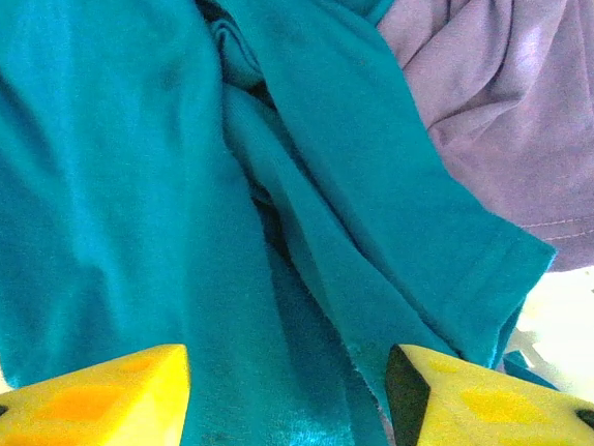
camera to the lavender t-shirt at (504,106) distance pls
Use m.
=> 0.151
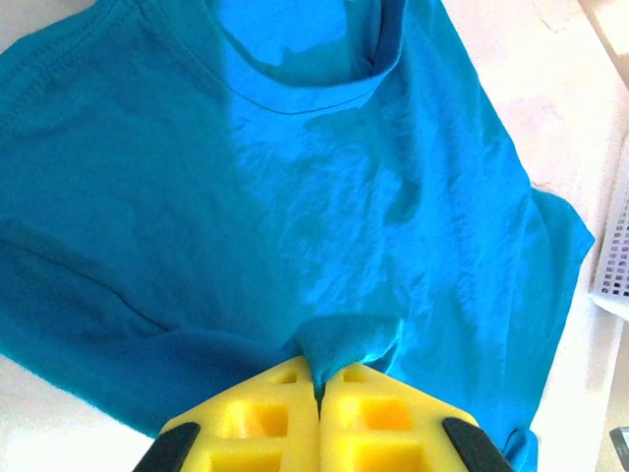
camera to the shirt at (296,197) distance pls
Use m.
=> 0.239
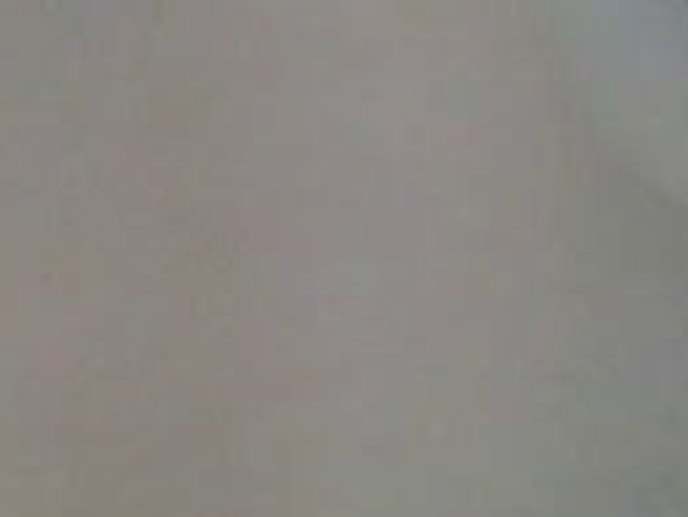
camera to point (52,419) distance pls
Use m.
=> 0.203
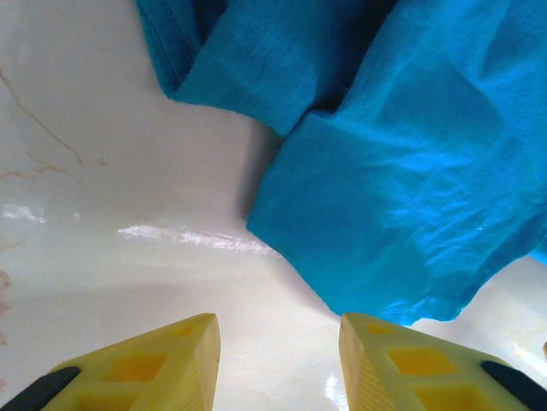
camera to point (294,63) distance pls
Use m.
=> 0.090
